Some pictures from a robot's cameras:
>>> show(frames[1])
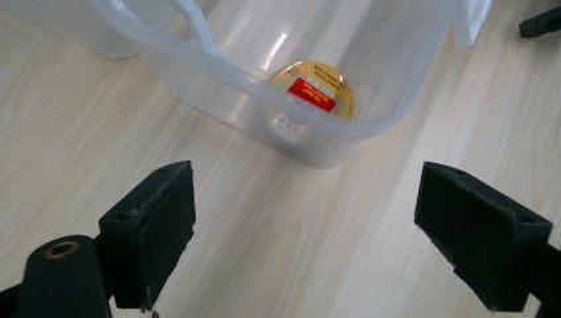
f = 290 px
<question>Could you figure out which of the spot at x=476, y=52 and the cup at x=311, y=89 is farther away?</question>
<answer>the spot at x=476, y=52</answer>
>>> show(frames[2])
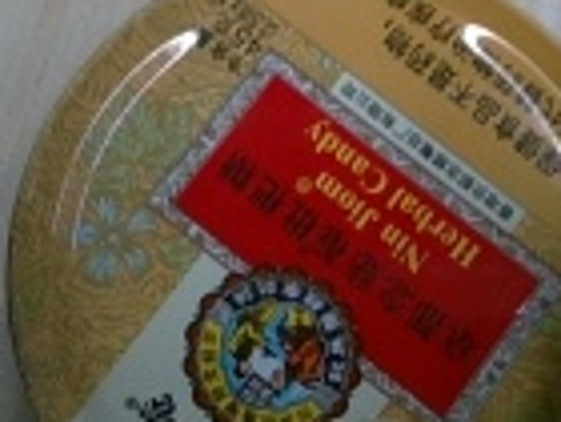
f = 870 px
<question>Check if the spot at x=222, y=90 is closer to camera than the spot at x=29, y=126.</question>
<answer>yes</answer>
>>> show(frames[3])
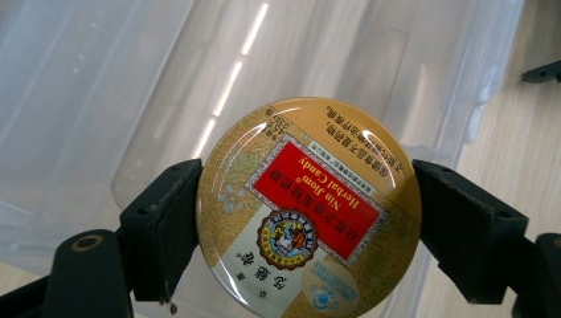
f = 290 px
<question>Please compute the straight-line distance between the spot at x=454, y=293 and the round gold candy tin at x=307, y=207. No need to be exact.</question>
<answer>0.19 metres</answer>
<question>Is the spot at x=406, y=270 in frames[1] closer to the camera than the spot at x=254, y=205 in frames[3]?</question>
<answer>no</answer>
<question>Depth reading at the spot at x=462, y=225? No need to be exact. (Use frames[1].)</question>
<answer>0.08 metres</answer>
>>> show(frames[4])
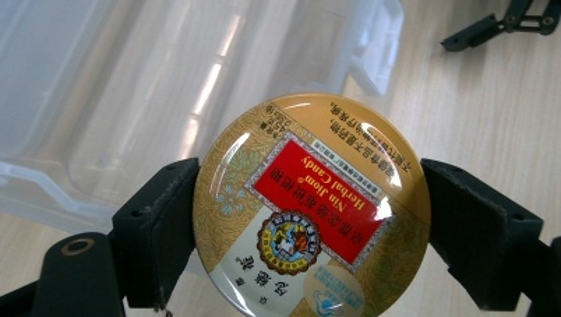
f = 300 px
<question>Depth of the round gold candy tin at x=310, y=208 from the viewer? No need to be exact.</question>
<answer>0.08 metres</answer>
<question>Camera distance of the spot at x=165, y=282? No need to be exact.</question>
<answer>0.07 metres</answer>
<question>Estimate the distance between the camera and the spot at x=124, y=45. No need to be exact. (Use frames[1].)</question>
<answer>0.26 metres</answer>
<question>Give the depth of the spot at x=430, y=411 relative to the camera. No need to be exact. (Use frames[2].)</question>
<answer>0.10 metres</answer>
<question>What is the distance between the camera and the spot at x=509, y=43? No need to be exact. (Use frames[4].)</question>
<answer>0.27 metres</answer>
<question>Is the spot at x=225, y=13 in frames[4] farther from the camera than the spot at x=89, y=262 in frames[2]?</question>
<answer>yes</answer>
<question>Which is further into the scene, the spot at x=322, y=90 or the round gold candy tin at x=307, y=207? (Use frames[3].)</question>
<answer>the spot at x=322, y=90</answer>
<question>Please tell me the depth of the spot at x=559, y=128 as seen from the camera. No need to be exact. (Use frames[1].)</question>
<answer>0.25 metres</answer>
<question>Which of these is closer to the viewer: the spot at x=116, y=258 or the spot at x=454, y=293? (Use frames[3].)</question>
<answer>the spot at x=116, y=258</answer>
